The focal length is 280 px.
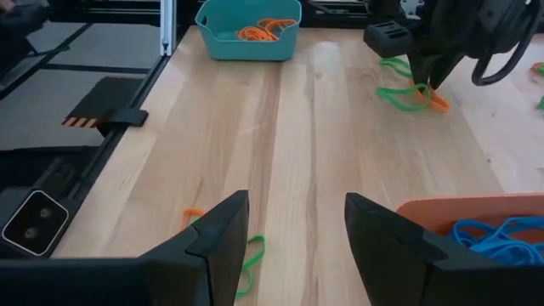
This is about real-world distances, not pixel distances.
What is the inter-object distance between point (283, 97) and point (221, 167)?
13.7 cm

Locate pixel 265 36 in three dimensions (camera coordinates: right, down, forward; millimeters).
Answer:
(-12, -181, 425)

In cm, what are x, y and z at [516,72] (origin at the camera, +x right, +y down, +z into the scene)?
(35.9, -12.1, 40.4)

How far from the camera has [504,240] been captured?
0.196m

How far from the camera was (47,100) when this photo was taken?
1680mm

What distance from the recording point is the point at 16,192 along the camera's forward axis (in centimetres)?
21.8

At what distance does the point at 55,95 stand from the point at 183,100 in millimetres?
1852

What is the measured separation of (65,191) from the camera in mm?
266

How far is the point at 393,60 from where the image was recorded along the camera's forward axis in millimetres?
425

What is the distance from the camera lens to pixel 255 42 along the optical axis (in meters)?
0.400

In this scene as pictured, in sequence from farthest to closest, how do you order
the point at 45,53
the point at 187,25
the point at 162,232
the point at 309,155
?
1. the point at 45,53
2. the point at 187,25
3. the point at 309,155
4. the point at 162,232

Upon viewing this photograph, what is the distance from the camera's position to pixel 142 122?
1.115 ft

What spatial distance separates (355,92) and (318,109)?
65 millimetres

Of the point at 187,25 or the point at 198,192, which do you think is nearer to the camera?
the point at 198,192

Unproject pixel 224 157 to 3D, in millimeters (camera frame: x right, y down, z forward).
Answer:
(-54, 4, 306)

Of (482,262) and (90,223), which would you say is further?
(90,223)

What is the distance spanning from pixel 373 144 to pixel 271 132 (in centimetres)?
11.9

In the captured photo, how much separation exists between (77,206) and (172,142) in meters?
0.113

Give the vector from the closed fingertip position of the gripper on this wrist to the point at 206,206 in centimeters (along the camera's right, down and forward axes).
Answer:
(-7.6, 3.2, 15.7)

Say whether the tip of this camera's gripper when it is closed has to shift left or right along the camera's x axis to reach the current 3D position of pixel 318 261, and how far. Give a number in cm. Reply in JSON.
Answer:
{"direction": "right", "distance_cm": 2.7}

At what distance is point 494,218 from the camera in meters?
0.214

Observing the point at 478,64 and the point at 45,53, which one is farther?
the point at 45,53

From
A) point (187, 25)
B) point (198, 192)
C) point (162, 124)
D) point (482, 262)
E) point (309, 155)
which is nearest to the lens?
point (482, 262)

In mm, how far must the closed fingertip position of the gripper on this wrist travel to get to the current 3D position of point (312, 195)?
168

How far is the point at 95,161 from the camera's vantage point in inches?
12.04

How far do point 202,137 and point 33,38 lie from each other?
9.130ft

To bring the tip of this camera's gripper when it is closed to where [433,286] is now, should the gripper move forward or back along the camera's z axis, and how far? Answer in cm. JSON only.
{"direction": "back", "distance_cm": 5.2}
